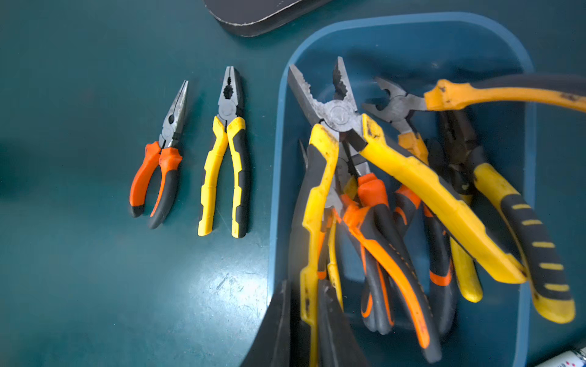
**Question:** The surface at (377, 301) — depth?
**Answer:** 0.141 m

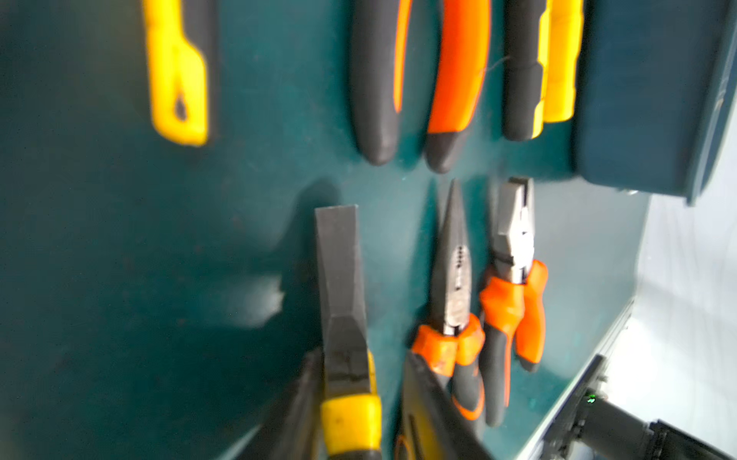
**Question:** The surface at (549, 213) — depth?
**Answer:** 0.203 m

